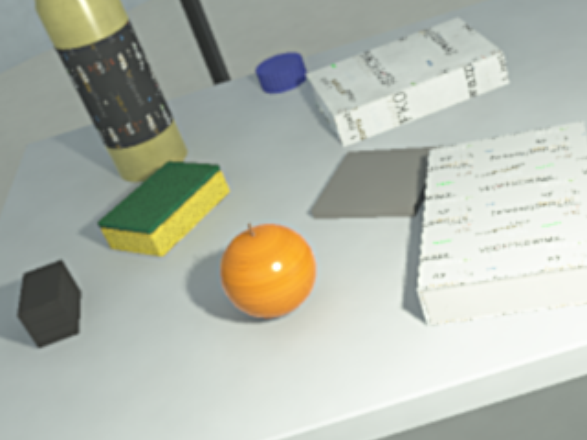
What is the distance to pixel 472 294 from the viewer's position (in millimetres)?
584

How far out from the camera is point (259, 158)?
2.947 feet

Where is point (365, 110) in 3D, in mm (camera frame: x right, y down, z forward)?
(70, -105, 851)

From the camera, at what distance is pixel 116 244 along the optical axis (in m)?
0.823

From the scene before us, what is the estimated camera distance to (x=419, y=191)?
73.5cm

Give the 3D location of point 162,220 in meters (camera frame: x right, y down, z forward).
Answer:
(-0.114, 0.002, 0.789)

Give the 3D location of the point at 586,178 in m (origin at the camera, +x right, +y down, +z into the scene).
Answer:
(0.216, -0.031, 0.631)

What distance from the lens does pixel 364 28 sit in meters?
2.825

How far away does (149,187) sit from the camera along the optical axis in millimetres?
845

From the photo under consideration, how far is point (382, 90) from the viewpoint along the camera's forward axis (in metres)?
0.861

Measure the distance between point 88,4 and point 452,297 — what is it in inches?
18.14

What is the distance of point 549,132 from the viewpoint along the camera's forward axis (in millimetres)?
701

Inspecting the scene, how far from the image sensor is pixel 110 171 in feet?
3.217
